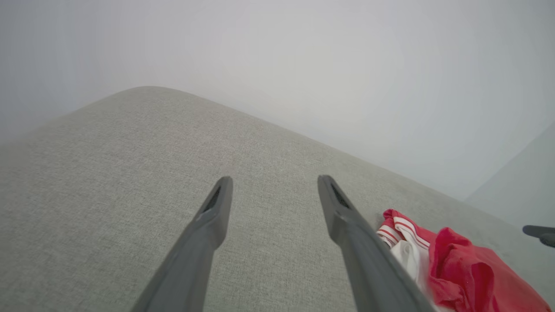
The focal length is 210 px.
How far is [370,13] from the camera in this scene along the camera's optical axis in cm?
45.7

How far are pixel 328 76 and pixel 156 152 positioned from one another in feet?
1.435

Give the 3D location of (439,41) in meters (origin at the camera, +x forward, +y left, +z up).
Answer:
(0.476, -0.366, 0.243)

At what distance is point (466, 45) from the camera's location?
47.4cm

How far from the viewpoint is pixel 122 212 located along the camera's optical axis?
19.3cm

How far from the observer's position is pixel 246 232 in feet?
0.704

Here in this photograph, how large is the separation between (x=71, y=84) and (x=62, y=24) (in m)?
0.170

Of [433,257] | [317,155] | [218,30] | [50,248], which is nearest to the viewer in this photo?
[50,248]

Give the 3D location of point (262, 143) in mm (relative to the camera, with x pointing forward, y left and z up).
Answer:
(348, 26, 8)

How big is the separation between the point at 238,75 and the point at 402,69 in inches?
16.11

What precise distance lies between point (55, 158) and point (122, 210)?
105mm

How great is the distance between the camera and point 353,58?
516 mm

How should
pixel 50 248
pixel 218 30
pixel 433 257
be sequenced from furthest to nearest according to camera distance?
pixel 218 30, pixel 433 257, pixel 50 248

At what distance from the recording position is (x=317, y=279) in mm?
199

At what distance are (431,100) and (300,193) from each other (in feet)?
1.639

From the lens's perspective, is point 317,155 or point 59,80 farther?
point 59,80

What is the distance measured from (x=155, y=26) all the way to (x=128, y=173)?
450 mm

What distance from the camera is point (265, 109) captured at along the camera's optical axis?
1.994 ft

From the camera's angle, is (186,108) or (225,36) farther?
(225,36)

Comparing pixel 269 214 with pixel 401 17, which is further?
pixel 401 17

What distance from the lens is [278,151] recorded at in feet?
1.126

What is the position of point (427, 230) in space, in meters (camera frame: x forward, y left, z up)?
(0.272, -0.193, -0.107)

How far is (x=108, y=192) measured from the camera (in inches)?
8.04
